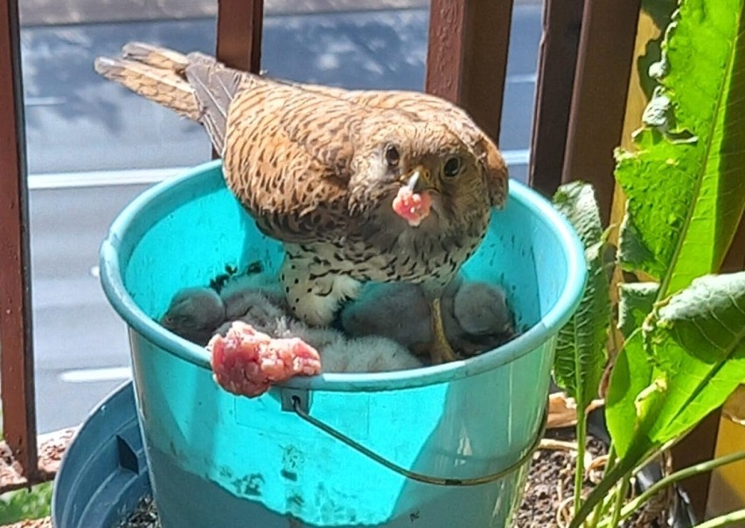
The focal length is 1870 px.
**Question:** From end to end, how long is the piece of red meat near (259, 359)? (Unit: centimetres)
**Answer:** Around 5.8 centimeters long.

**Question:** Does a 7.8 centimeters opening suffice to grasp the bird of prey near (337, 176) across its width? True or false?
**Answer:** False.

